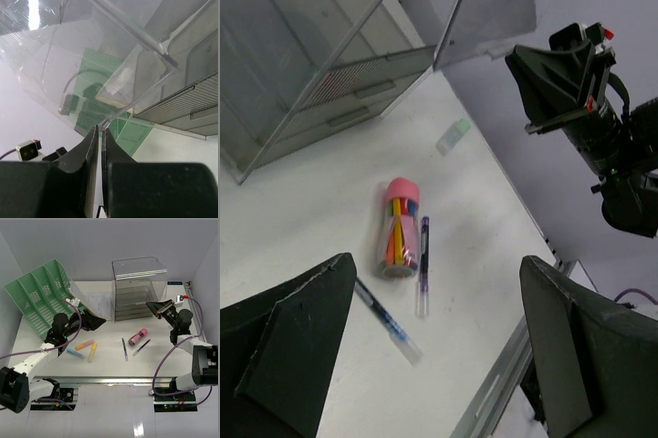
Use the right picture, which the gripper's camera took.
What's the along-axis gap between the gripper tips and the pink tube at (400, 228)? Give it in m. Round it. Leave out the unit. -> 0.17
Estimate how far the pink tube at (400, 228) sits to the left or right of the gripper tips. Give it in m. Round it. Leave out the unit. Positive means right. -> -0.05
